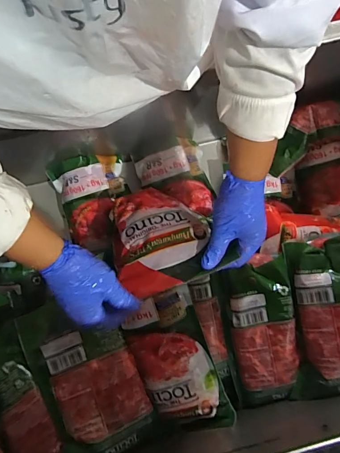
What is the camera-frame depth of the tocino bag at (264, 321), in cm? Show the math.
Edges: (252, 258), (274, 402)
Physical span parallel to the image plane ≈ 20.8 cm
Span in the image = √((274 − 252)² + (402 − 258)²) = 146 px
Focal length ≈ 350 px
Depth = focal length × physical span / span in the image = 350 × 20.8 / 146 = 49.9 cm
